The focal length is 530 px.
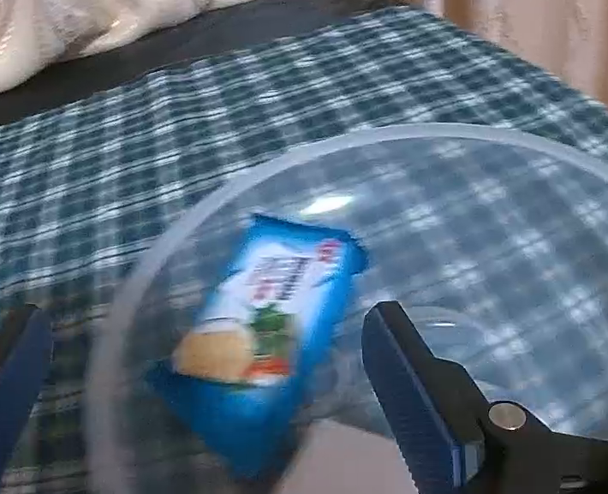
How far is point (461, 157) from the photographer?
247mm

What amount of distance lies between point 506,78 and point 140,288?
25.5 centimetres

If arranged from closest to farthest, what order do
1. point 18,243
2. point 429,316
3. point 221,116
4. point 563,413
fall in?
point 563,413 → point 429,316 → point 18,243 → point 221,116

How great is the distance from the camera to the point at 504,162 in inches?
9.24

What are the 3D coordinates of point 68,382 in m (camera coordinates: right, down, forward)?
(-0.094, 0.059, 0.198)

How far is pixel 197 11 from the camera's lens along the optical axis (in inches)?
18.55

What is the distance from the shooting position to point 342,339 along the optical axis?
0.196 metres

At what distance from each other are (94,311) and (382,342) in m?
0.161

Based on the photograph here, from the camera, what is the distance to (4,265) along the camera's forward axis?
0.821 feet

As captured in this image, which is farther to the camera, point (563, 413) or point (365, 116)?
point (365, 116)

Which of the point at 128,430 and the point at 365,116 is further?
the point at 365,116

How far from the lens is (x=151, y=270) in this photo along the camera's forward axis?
0.194 metres

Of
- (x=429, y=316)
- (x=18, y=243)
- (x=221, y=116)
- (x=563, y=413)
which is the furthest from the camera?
(x=221, y=116)

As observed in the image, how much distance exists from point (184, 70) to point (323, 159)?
0.678ft

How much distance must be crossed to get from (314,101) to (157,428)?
223 mm

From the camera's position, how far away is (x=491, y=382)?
17.3 cm

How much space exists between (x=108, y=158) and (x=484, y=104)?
0.760 feet

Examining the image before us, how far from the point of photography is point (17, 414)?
0.085 meters

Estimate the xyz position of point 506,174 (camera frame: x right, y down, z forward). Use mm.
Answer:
(97, -31, 239)

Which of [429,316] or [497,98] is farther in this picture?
[497,98]

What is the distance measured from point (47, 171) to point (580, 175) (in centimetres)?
30.4

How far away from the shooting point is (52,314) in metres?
0.224

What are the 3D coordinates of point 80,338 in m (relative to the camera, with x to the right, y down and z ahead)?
(-0.095, 0.042, 0.214)
